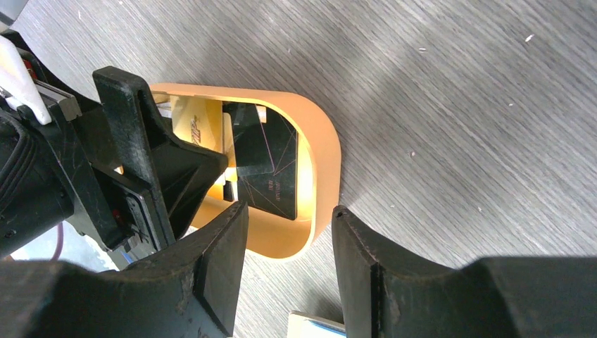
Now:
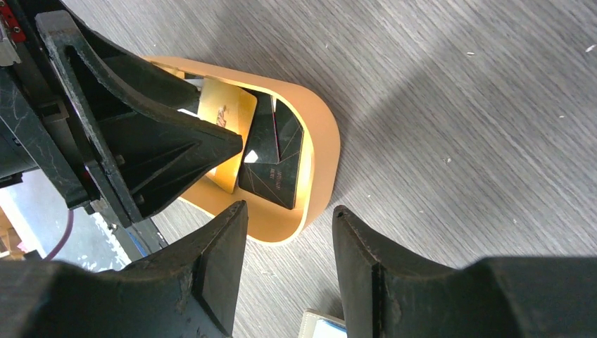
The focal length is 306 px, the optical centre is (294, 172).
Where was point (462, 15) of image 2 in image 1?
[411, 13]
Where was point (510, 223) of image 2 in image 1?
[475, 211]
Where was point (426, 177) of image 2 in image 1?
[393, 172]
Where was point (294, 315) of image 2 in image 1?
[284, 318]
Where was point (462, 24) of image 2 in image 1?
[412, 21]
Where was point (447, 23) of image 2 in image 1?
[398, 22]
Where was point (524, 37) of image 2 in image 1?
[469, 31]
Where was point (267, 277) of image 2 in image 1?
[254, 281]
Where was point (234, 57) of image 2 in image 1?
[204, 67]
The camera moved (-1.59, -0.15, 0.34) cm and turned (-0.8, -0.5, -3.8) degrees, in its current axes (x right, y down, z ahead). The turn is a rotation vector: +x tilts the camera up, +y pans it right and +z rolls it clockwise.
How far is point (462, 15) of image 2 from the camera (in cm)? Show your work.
In image 1: (411, 13)
Lens distortion: small
Without the rotation = (411, 13) rotated by (0.8, 0.5, 3.8) degrees = (425, 15)
Shift in x = 425 - 462 = -37 px
Pixels from centre = 425 - 294 = 131 px
Depth = (focal length * move right - pixels from centre * move ahead) / shift = (306 * (-1.59) - 131 * 0.34) / (-37) = (-486.54 - 44.54) / (-37) = -531.08 / (-37) = 14.4 cm
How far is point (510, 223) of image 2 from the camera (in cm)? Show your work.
In image 1: (475, 211)
Lens distortion: small
Without the rotation = (475, 211) rotated by (0.8, 0.5, 3.8) degrees = (475, 219)
Shift in x = 475 - 510 = -35 px
Pixels from centre = 475 - 294 = 181 px
Depth = (focal length * move right - pixels from centre * move ahead) / shift = (306 * (-1.59) - 181 * 0.34) / (-35) = (-486.54 - 61.54) / (-35) = -548.08 / (-35) = 15.7 cm
